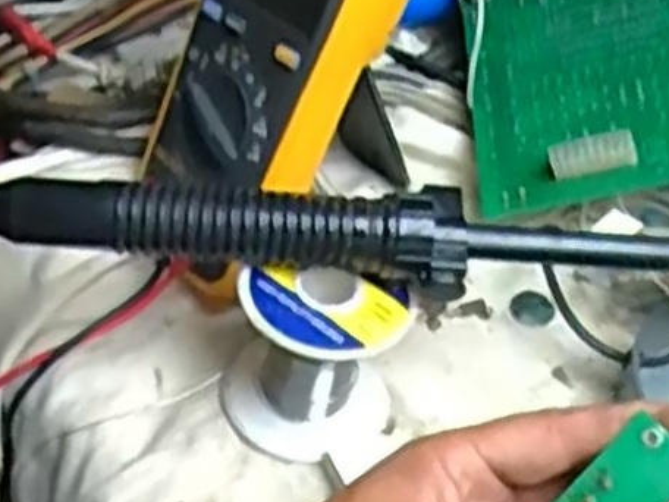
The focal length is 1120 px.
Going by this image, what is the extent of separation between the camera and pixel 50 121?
0.531m

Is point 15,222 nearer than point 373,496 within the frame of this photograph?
No

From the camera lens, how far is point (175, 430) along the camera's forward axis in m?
0.441

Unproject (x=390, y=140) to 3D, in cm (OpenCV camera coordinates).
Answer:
(2.7, -5.2, 52.7)

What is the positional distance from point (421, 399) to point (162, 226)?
5.19 inches

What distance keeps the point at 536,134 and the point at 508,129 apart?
0.53 inches

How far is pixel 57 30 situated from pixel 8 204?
8.23 inches

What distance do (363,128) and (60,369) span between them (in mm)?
181

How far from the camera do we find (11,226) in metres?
0.401

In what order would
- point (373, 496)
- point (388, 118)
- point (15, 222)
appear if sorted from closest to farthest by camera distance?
1. point (373, 496)
2. point (15, 222)
3. point (388, 118)

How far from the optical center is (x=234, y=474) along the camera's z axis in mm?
428

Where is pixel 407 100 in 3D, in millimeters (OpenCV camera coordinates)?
(36, -74, 551)

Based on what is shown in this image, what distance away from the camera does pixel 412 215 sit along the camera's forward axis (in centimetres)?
40.4

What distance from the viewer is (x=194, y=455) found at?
434 millimetres

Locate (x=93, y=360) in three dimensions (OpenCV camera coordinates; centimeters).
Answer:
(-9.8, 4.4, 45.9)

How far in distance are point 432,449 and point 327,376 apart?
0.071 m

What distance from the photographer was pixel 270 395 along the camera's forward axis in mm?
445

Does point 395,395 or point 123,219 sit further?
point 395,395

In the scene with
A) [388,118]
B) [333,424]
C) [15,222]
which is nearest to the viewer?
[15,222]

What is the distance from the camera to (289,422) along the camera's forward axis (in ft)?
1.467

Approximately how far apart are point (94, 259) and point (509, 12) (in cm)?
24.1

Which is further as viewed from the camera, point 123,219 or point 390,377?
point 390,377

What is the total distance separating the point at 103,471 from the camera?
0.434 metres
